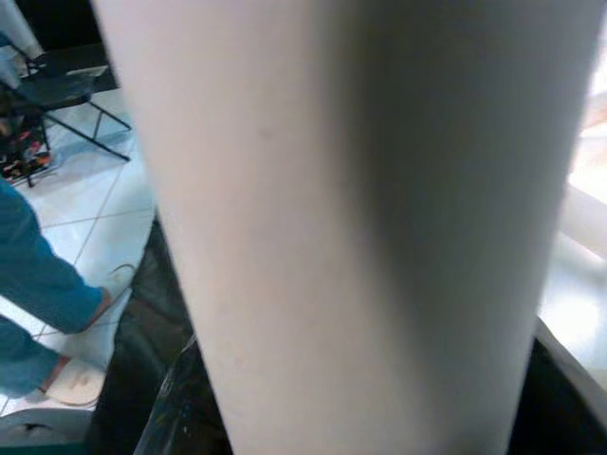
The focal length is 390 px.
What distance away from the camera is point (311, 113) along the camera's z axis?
0.038 metres

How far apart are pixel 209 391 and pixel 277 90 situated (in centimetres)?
4.7

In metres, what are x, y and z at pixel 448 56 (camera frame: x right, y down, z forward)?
(0.014, -0.016, 0.036)

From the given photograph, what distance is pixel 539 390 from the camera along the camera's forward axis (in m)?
0.061

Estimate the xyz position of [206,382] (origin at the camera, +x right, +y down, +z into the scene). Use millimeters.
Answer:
(-16, 25, 61)

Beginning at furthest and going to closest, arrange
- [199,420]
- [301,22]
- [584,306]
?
[584,306] > [199,420] > [301,22]

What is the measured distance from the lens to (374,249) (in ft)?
0.140

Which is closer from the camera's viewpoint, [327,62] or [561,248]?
[327,62]

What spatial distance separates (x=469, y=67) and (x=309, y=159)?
18mm

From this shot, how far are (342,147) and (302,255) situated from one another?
0.013 meters

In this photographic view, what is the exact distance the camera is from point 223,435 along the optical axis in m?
0.059

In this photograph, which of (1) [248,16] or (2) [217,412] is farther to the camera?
(2) [217,412]

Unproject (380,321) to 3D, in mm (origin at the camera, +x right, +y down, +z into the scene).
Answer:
(9, 12, 47)

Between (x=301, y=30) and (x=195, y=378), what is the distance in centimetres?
5.3

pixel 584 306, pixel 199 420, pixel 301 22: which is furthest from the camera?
pixel 584 306

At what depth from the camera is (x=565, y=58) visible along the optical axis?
0.040 metres

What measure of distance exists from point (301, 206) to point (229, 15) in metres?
0.020

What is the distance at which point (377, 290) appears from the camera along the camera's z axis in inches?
1.77

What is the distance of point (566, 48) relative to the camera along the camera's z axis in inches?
1.55

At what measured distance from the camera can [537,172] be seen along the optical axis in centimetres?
4.5

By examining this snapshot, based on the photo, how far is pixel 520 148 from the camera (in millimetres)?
42

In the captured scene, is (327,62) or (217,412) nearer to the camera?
(327,62)

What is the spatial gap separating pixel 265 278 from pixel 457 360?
0.029m
